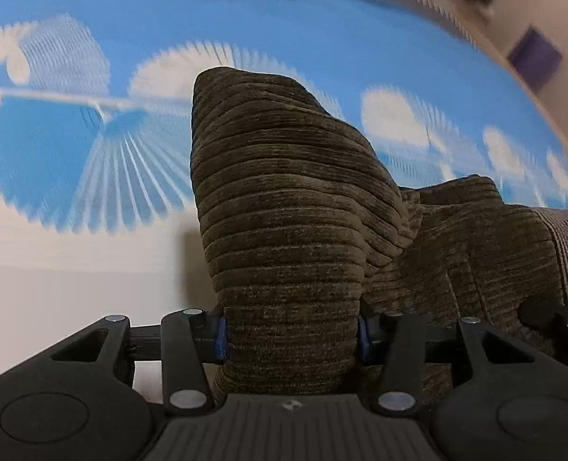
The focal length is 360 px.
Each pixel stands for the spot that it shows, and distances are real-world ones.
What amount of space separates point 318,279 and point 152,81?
0.35m

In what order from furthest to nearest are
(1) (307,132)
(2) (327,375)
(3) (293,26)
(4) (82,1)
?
1. (3) (293,26)
2. (4) (82,1)
3. (1) (307,132)
4. (2) (327,375)

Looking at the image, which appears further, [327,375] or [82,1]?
[82,1]

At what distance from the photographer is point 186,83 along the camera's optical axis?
37.7 centimetres

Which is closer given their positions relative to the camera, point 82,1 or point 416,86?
point 82,1

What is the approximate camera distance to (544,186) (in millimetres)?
605

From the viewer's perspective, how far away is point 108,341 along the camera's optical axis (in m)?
0.08

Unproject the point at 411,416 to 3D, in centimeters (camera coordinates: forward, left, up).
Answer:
(5.7, -2.3, -3.5)

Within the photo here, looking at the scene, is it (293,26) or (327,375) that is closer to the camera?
(327,375)

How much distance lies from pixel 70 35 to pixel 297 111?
416 millimetres

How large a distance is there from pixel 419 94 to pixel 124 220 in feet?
1.78

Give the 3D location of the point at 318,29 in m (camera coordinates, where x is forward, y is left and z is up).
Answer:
(0.580, -0.062, 0.372)

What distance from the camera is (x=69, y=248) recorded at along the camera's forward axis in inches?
9.27

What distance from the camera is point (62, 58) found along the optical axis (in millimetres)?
327

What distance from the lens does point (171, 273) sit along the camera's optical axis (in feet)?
0.85

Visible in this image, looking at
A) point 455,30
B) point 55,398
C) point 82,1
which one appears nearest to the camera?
point 55,398

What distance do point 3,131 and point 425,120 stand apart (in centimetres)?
58.2

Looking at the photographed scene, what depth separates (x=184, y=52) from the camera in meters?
0.41

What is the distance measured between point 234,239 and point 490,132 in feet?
2.30

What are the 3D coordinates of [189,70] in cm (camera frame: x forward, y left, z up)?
(39.1, 11.7, 19.4)

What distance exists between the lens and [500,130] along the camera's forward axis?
65.6 centimetres

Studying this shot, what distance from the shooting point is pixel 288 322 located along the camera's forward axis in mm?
106

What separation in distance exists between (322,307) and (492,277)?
0.14m
